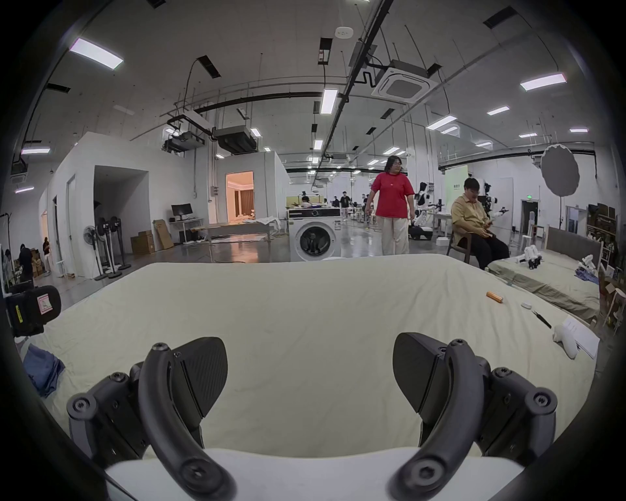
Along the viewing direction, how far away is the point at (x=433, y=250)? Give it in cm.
~337.8 cm

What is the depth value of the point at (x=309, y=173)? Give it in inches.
~302.1 in

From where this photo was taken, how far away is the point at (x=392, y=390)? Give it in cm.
~24.1 cm

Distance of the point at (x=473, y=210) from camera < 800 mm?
no

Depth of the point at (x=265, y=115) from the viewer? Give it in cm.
~658.8 cm

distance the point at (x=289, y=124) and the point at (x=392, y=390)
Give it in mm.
~9866 mm

